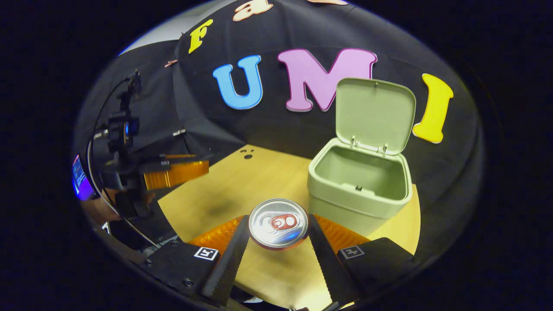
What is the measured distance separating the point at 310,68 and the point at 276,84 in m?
0.163

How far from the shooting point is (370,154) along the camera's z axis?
0.312 meters

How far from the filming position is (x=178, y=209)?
461 millimetres

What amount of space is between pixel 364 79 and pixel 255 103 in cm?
49.4

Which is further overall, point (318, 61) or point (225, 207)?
point (225, 207)

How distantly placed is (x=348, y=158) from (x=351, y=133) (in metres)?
0.090

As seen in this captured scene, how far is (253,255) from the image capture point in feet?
1.010

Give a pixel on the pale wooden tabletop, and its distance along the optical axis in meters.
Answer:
[224, 190], 0.576 meters

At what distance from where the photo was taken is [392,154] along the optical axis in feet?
0.873

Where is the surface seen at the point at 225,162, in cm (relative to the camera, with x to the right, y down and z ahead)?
(-30.4, 1.5, 79.3)

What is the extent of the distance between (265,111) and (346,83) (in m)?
0.433

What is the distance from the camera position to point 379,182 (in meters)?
0.339

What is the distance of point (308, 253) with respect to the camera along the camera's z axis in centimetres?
30.0

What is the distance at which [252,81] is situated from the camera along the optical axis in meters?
0.512

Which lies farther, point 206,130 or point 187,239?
point 206,130

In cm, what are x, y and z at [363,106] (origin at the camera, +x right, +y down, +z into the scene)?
(20.4, -14.5, 25.7)

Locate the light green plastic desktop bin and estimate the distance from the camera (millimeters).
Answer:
(358, 196), 185 millimeters

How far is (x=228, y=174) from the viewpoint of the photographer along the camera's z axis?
68.1 centimetres

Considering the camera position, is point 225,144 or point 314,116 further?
point 225,144
